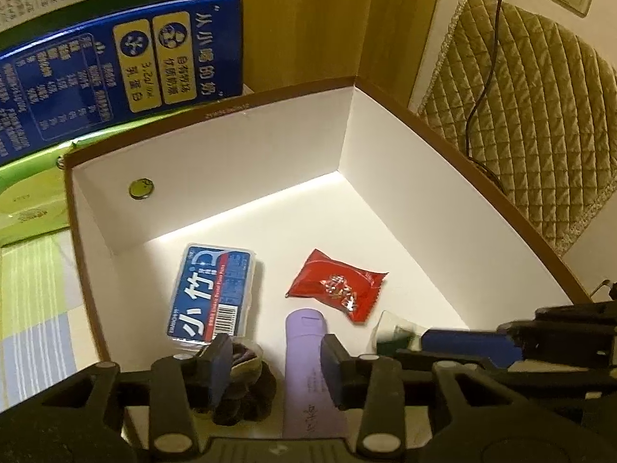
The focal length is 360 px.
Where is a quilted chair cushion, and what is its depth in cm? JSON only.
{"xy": [561, 129], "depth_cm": 42.1}
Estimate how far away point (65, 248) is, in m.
0.302
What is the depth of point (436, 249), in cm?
27.7
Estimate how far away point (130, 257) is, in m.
0.294
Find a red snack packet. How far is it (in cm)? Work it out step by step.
Location: (336, 284)
Edges: (300, 270), (376, 299)
Size in pixels = sqrt((376 - 300)^2 + (299 - 270)^2) = 81 px
Actual size: about 6.3 cm
Depth = focal length * actual size / size in pixels = 360 * 6.3 / 81 = 28.0 cm
